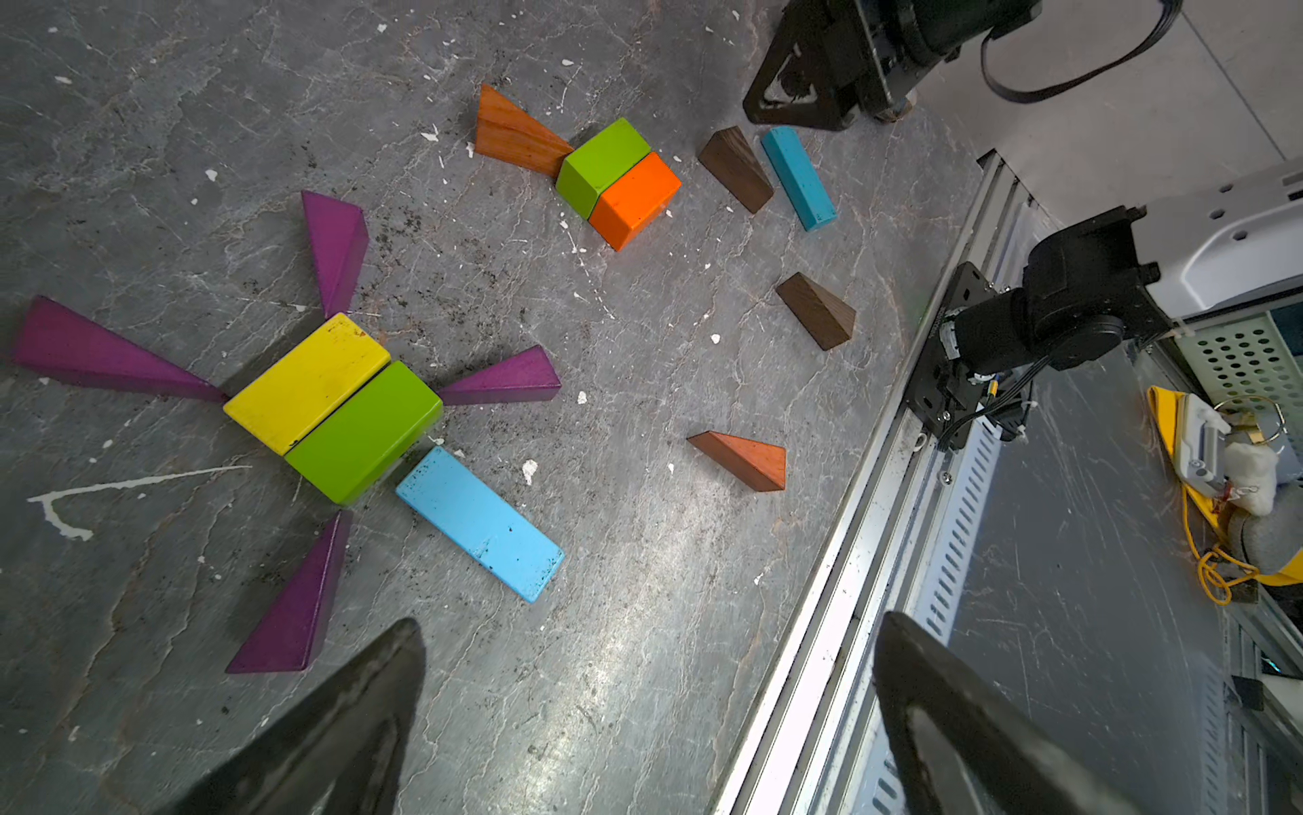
If I'm looking through this camera, how far away is the yellow brick near (305, 386)? [cm] Answer in a sentence. -> The camera is separated from the yellow brick near (305, 386) by 20.1 cm.
From the camera's point of view, which is nearer: the green brick near (355, 445) or the orange brick near (635, 199)? Answer in a sentence. -> Of the green brick near (355, 445) and the orange brick near (635, 199), the shallower in depth is the green brick.
Judging from the image, how far is the orange brick near (635, 199) from the light-blue bar near (441, 487)? [cm] Answer in a sentence. -> The orange brick near (635, 199) and the light-blue bar near (441, 487) sit about 20.3 cm from each other.
The orange brick near (635, 199), length end to end? [cm] Answer in a sentence. -> The longest measurement of the orange brick near (635, 199) is around 6.5 cm.
What's the actual width across the orange brick near (635, 199)? [cm] Answer in a sentence. -> The estimated width of the orange brick near (635, 199) is 3.2 cm.
